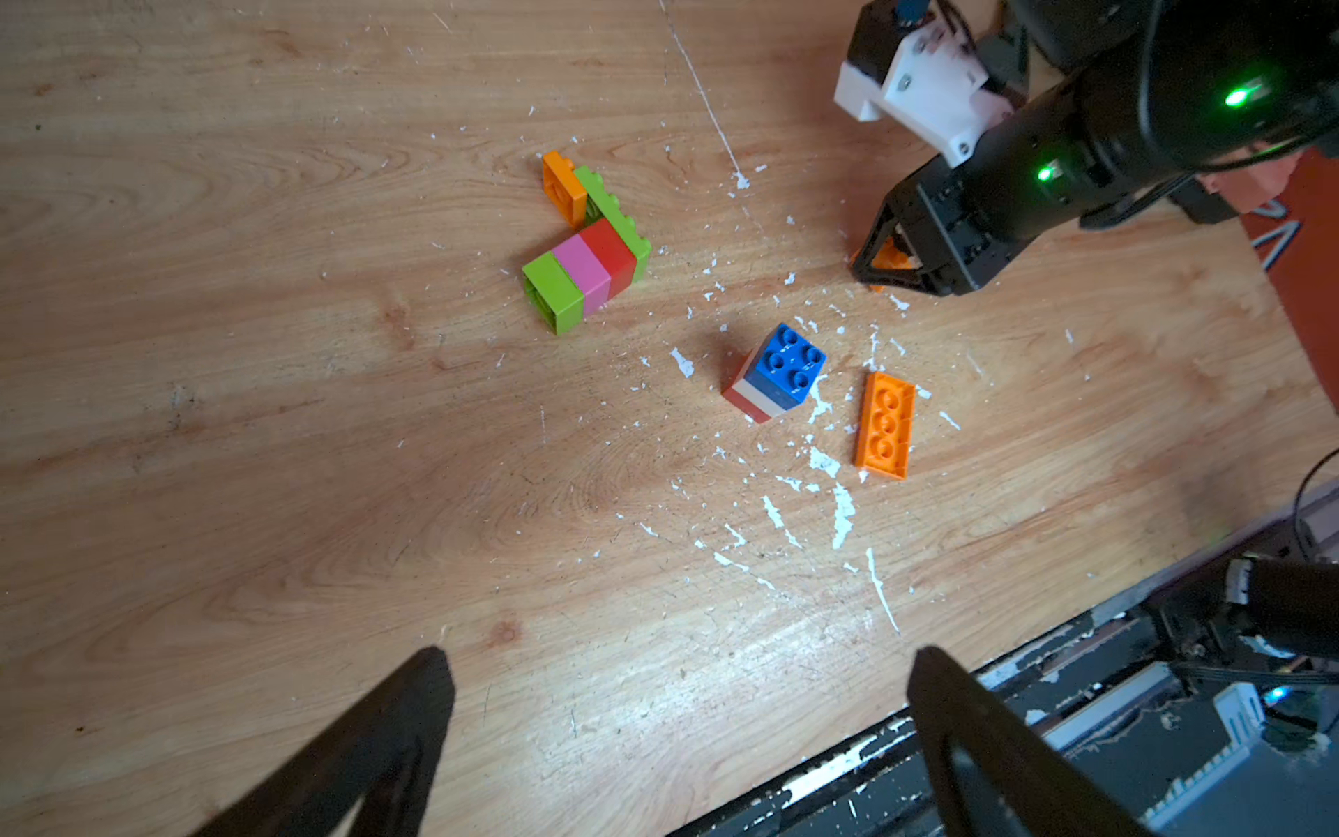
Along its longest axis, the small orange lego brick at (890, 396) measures 2.5 inches.
